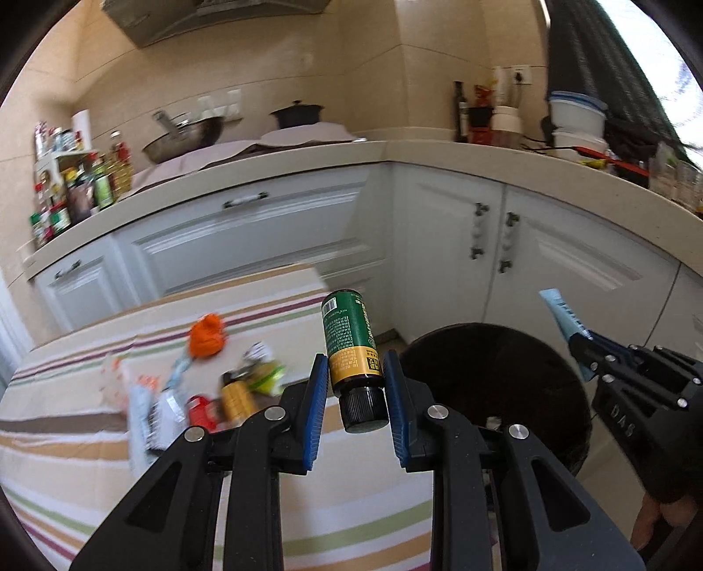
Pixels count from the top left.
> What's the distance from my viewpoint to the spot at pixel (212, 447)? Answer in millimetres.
63
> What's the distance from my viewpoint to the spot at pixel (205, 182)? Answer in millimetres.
531
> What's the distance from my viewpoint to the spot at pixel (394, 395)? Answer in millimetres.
87
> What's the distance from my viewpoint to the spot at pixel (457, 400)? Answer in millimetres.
394
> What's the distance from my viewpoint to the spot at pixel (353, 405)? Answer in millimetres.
103
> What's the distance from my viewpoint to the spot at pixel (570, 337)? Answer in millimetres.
147
